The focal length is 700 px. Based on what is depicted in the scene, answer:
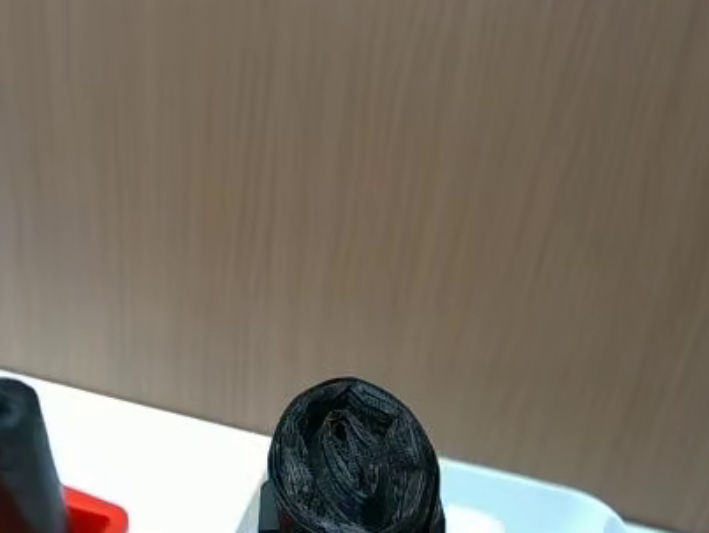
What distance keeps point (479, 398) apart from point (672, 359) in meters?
0.134

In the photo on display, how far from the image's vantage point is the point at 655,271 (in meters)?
0.448

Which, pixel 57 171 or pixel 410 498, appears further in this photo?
pixel 57 171

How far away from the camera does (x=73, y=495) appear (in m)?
0.386

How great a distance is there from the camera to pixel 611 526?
14.31 inches

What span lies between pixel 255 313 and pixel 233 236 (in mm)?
63

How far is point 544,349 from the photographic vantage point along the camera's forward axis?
486 mm

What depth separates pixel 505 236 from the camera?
1.509 feet

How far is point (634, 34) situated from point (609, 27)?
1.4 cm

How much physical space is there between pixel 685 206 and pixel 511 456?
222mm

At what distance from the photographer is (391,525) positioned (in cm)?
12.6

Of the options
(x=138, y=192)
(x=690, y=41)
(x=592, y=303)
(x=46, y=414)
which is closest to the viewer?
(x=690, y=41)

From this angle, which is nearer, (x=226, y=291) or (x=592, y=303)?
(x=592, y=303)

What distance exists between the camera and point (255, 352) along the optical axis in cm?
53.8

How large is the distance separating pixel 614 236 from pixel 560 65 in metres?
0.113

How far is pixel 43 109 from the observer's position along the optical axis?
19.41 inches

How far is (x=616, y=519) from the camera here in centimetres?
36.1

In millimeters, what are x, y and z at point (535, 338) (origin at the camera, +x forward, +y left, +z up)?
(484, -125, -50)

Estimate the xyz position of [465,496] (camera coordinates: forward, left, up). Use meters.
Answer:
(0.386, -0.062, -0.129)

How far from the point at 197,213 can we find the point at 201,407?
0.562 feet

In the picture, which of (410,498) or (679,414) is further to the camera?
(679,414)

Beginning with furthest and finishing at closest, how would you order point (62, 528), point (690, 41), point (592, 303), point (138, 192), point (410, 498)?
point (138, 192) → point (592, 303) → point (690, 41) → point (62, 528) → point (410, 498)

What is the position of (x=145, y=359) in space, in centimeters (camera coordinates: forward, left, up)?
(56.2, 17.2, -7.7)
